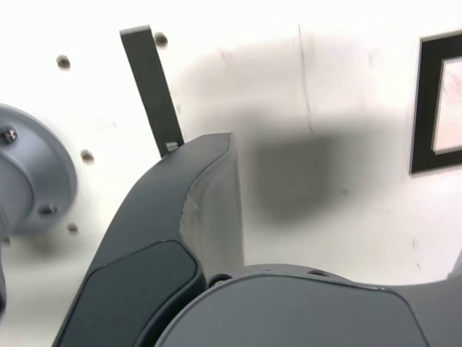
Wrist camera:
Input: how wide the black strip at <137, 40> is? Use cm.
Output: 2.0 centimeters
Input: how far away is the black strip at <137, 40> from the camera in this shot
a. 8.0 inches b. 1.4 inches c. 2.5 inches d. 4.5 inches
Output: a
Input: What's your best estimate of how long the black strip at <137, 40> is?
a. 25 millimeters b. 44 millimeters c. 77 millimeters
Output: c
